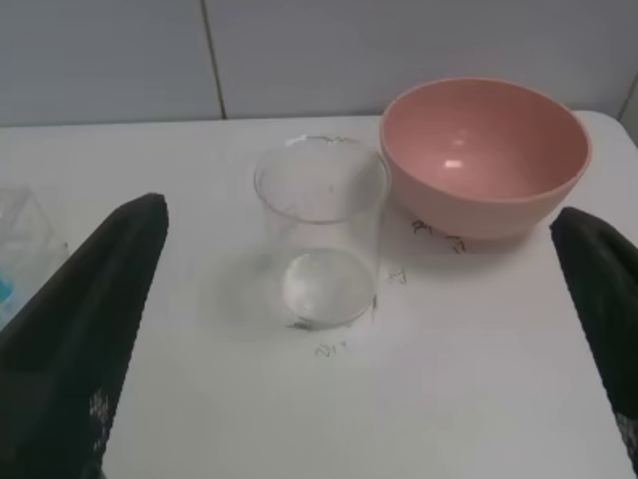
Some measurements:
Report the depth value at the point at <15, 417>. Answer in a sentence. The depth of the point at <15, 417> is 2.6 inches.
Checking: how far is the point at <637, 216> from the point at <24, 383>? Answer in a sentence. The vector from the point at <637, 216> to the point at <24, 383> has a length of 18.2 inches.
Please report the distance between the lens and the point at <429, 108>. Answer in a sentence. From where the picture was taken, the point at <429, 108> is about 16.9 inches away.
Give me the depth of the point at <233, 49>. Answer in a sentence. Judging by eye, the point at <233, 49> is 18.6 inches from the camera.
Between the point at <492, 442> and the point at <637, 216>, which is further from where the shot was taken? Answer in a sentence. Between the point at <637, 216> and the point at <492, 442>, the greater distance from the camera belongs to the point at <637, 216>.
